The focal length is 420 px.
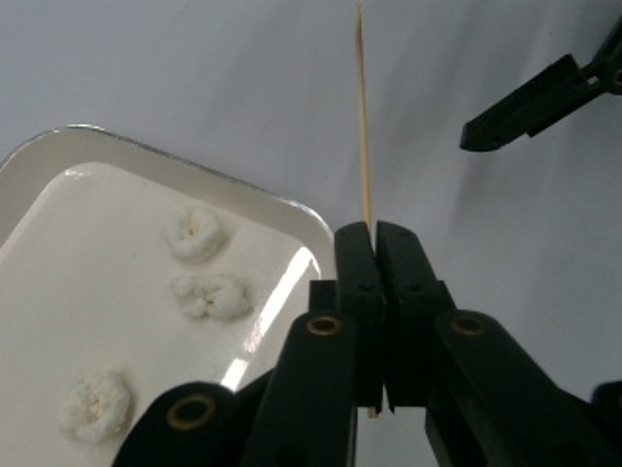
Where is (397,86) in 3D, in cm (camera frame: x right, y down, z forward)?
(4.2, -7.1, 20.1)

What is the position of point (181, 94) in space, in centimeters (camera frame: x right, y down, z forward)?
(-6.3, -6.8, 20.9)

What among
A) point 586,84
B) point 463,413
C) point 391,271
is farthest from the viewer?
point 586,84

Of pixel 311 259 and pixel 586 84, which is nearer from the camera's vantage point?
pixel 586 84

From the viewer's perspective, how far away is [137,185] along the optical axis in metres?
0.19

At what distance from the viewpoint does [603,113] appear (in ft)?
0.61

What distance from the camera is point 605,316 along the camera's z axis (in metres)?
0.16

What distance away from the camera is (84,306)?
0.17 meters

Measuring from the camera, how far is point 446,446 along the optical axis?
0.07m

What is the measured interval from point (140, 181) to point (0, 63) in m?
0.11

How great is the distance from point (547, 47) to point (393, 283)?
0.612 ft

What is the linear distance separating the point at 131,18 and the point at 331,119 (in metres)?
0.13

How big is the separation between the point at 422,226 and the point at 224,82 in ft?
0.39

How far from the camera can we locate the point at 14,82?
22.0cm

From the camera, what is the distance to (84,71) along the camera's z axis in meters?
0.22

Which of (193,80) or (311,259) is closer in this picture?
(311,259)

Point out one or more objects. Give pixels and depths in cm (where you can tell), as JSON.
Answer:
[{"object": "thin wooden skewer", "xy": [364, 117]}, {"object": "tray", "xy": [14, 183], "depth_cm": 18.2}]

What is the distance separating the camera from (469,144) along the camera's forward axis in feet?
0.47
